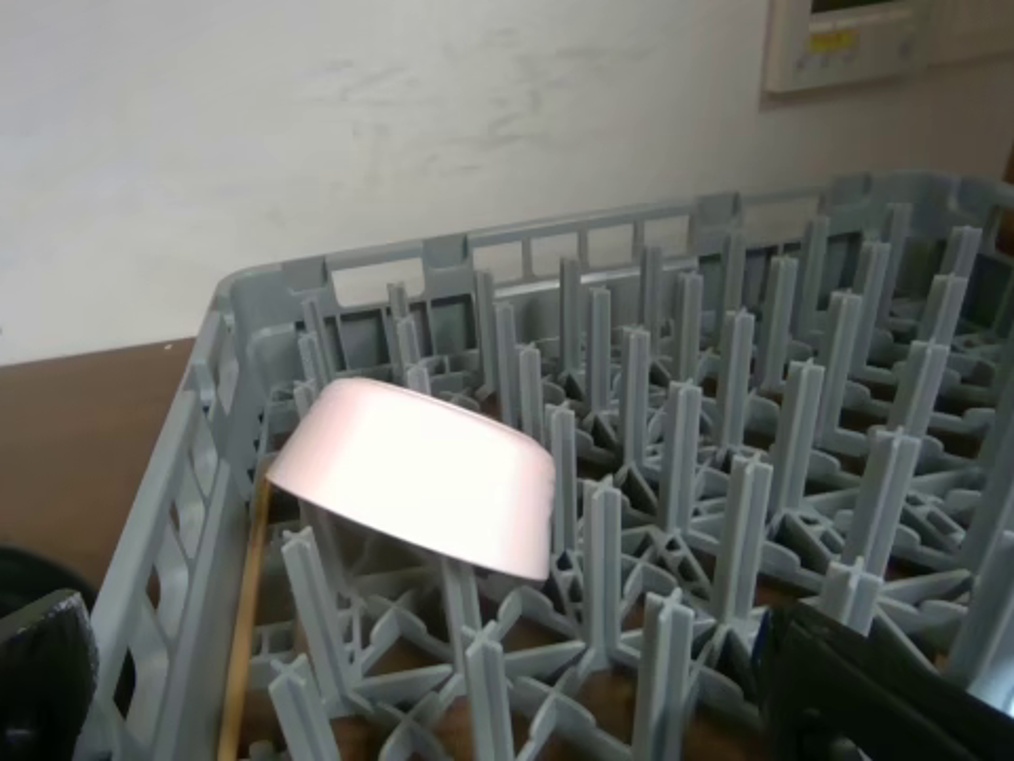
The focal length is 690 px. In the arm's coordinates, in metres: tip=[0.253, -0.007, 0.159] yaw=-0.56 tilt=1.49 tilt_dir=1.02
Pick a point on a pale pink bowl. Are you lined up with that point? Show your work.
Pale pink bowl: at (393, 457)
Going straight down, the gripper lands: below the picture
Error right in the picture ≈ -0.016 m
Error up in the picture ≈ 0.127 m
Picture right, in the arm's axes = (cos(yaw), sin(yaw)) = (cos(-0.56), sin(-0.56)) = (0.847, -0.531)
Picture up, in the arm's axes = (-sin(yaw), cos(yaw)) = (0.531, 0.847)
Move = error right × picture right + error up × picture up = -0.016 × (0.847, -0.531) + 0.127 × (0.531, 0.847) = (0.054, 0.116) m
Target = tip + move = (0.253, -0.007) + (0.054, 0.116) = (0.307, 0.109) m
Distance to move = √(0.054² + 0.116²) = 0.128 m
Lined up (within 0.02 m)? 0.128 ≥ 0.02, so no
